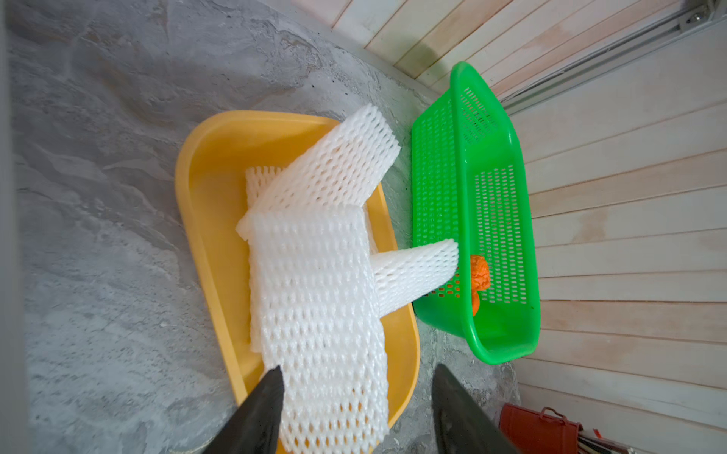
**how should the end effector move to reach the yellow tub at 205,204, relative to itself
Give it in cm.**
Head 11.3 centimeters left, 1.9 centimeters up and 11.5 centimeters forward.

